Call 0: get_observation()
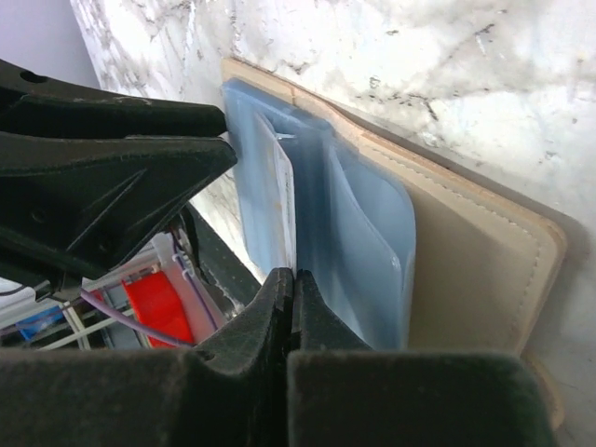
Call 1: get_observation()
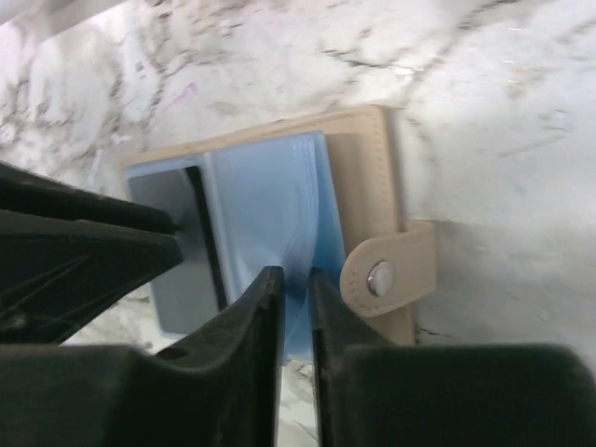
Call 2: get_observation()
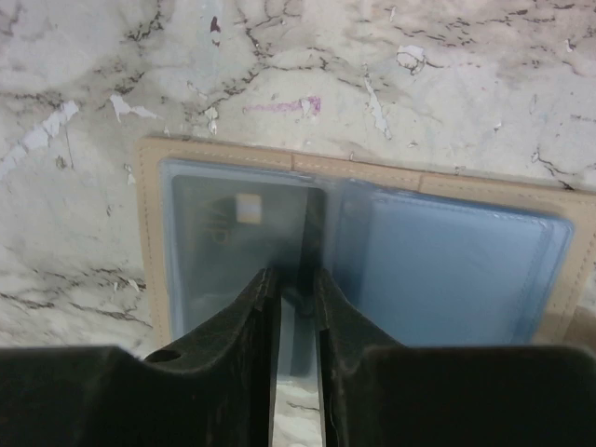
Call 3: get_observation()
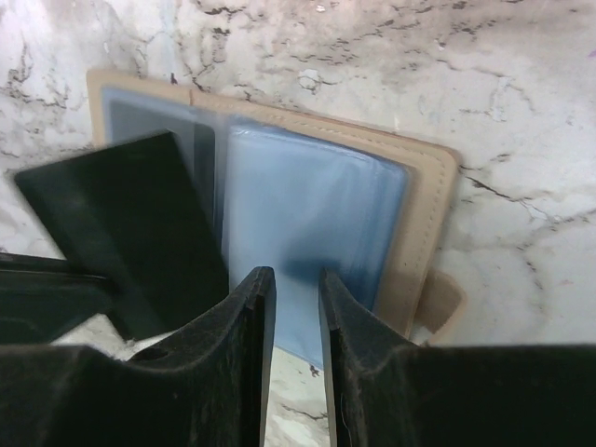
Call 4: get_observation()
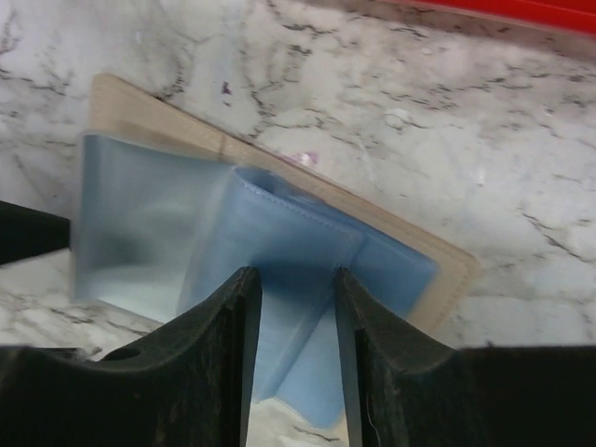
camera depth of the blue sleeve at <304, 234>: 14.1 centimeters
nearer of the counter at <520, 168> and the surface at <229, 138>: the counter at <520, 168>
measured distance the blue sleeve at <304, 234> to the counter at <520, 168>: 7.2 centimeters
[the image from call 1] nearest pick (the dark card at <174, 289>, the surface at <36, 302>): the surface at <36, 302>
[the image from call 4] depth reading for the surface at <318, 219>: 13.9 centimeters
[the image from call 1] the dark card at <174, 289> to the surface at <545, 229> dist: 17.0 centimeters
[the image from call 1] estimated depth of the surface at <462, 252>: 13.4 centimeters
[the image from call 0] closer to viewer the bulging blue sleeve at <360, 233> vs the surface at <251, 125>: the bulging blue sleeve at <360, 233>
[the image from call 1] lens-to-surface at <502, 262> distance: 12.7 centimeters
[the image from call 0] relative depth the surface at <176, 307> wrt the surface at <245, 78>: 53.3 centimeters
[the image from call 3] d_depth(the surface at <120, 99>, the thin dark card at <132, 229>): 3.4 centimeters
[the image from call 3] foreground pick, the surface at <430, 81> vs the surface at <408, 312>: the surface at <430, 81>
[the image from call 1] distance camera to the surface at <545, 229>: 11.8 centimeters
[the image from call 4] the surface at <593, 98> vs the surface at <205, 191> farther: the surface at <205, 191>
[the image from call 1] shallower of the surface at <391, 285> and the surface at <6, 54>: the surface at <391, 285>
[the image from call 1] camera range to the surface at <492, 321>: 13.3 centimeters
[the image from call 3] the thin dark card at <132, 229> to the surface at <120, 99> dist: 6.9 centimeters
